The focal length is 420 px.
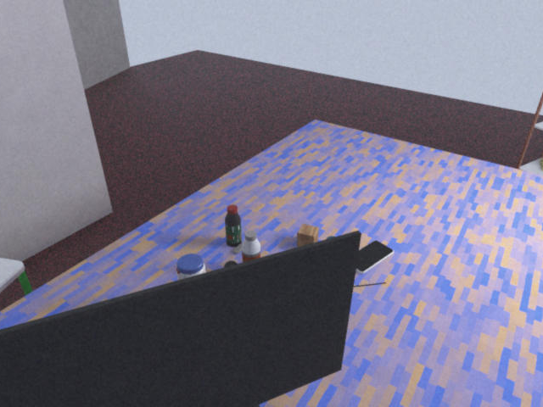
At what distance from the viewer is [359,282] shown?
1109 mm

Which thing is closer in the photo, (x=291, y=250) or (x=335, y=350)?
(x=291, y=250)

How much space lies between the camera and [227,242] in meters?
1.238

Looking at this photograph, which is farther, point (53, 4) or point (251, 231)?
point (53, 4)

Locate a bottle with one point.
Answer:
[232,226]

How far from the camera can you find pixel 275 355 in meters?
0.683

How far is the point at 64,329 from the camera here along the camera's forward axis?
0.493 metres

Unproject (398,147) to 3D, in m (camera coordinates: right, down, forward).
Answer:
(0.569, -0.247, 1.843)

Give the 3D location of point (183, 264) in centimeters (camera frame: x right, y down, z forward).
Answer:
(-19.8, 14.0, 96.1)

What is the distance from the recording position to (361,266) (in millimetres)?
1152

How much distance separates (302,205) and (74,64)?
1598 mm

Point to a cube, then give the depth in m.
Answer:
[307, 235], 1.205 m

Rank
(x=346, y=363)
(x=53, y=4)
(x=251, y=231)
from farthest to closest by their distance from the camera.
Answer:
(x=53, y=4)
(x=251, y=231)
(x=346, y=363)

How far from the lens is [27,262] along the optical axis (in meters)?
2.363

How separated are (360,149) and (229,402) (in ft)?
4.409

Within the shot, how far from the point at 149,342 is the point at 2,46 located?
6.481 feet

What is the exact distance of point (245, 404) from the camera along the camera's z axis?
2.355 feet

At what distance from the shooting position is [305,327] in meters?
0.679

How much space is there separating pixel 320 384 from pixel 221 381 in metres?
0.281

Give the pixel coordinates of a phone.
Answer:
(372, 256)
